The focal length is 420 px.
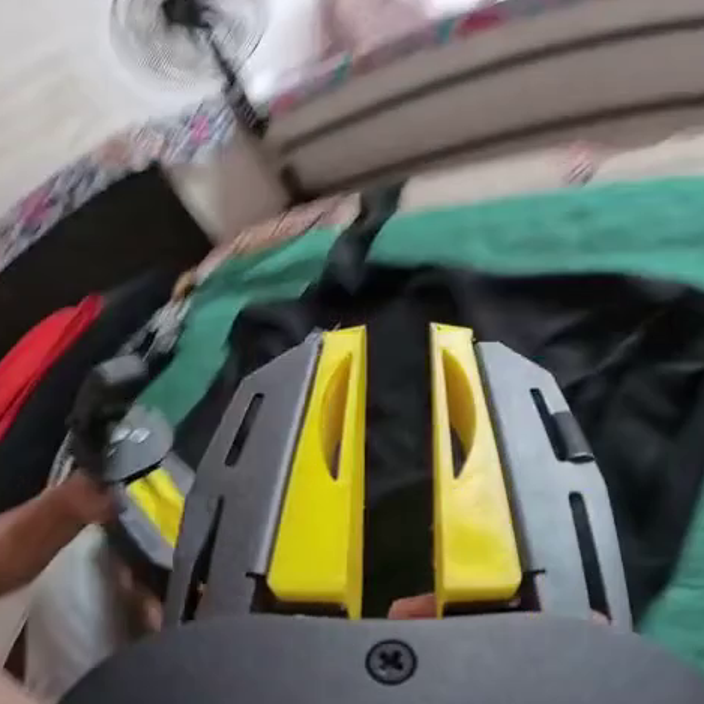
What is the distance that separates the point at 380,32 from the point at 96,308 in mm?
2637

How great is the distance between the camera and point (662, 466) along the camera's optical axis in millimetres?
341

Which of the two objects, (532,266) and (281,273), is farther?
(281,273)

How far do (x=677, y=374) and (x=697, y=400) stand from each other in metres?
0.041

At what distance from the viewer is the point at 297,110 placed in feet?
6.819

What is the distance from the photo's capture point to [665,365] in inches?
15.92

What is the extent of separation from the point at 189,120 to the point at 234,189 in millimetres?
457

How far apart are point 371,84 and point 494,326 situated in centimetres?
171.2

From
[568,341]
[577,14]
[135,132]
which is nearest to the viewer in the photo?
[568,341]

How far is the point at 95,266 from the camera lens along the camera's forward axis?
173.0 cm

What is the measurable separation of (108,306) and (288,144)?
1.585m

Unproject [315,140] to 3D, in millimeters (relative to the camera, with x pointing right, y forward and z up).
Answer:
(-218, 2159, 1166)

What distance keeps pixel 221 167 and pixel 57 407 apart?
1.562m

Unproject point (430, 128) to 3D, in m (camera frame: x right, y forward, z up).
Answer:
(0.355, 1.811, 1.066)

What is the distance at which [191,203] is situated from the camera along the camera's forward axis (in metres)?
2.048

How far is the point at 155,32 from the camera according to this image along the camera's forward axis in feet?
4.773

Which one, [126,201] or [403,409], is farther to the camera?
[126,201]

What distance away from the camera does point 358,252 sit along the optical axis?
1010 millimetres

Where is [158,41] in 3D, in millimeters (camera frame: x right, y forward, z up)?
(-912, 1488, 1375)

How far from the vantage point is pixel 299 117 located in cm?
211.0

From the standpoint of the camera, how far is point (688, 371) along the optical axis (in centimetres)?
38.4

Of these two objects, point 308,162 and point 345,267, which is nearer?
point 345,267

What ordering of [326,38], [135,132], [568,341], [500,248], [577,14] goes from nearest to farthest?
[568,341] < [500,248] < [577,14] < [135,132] < [326,38]
